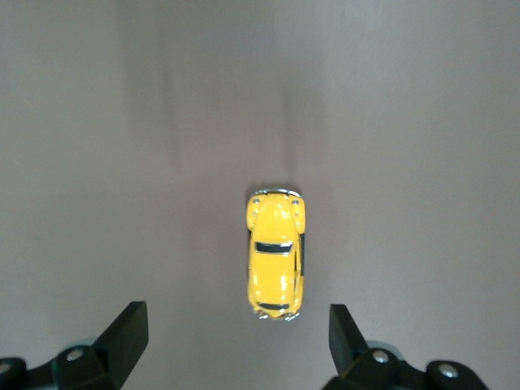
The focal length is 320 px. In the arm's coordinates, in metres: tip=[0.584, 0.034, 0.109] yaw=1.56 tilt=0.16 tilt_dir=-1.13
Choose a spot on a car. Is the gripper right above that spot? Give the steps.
Car: at (276, 253)
Where the gripper would land: (261, 256)
Offset right in the image ≈ 0.011 m
Offset up in the image ≈ 0.003 m
Image right, in the arm's axes = (cos(yaw), sin(yaw)) = (cos(1.56), sin(1.56)) = (0.011, 1.000)
Image up, in the arm's axes = (-sin(yaw), cos(yaw)) = (-1.000, 0.011)
Move = offset right × image right + offset up × image up = 0.011 × (0.011, 1.000) + 0.003 × (-1.000, 0.011) = (-0.003, 0.011) m
Target = tip + move = (0.584, 0.034) + (-0.003, 0.011) = (0.581, 0.045) m
Length of the move = √((-0.003)² + 0.011²) = 0.011 m
Lined up (within 0.02 m)? 0.011 < 0.02, so yes
